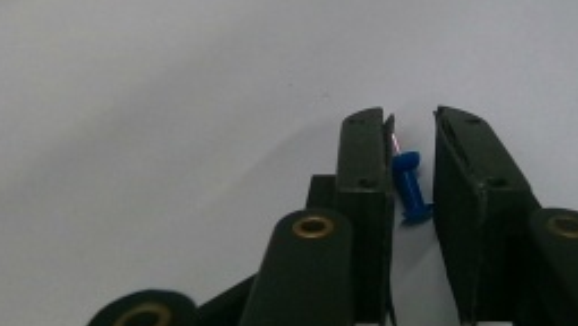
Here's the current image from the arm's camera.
How far does the small blue push pin at pixel column 406, row 189 lie from the point of view of this shot, in millimeters?
Answer: 93 mm
From the camera, how far is the spot at column 39, row 243, in millimeters?
Answer: 115 mm
Please tell me whether the spot at column 472, row 279 or the spot at column 413, row 150 is farther from the camera.
Answer: The spot at column 413, row 150
Compare the spot at column 547, row 73 with the spot at column 368, row 304: which one is closer to the camera?
Answer: The spot at column 368, row 304
Of the spot at column 347, row 195 and the spot at column 379, row 57, which one is farther from the camera?
Answer: The spot at column 379, row 57
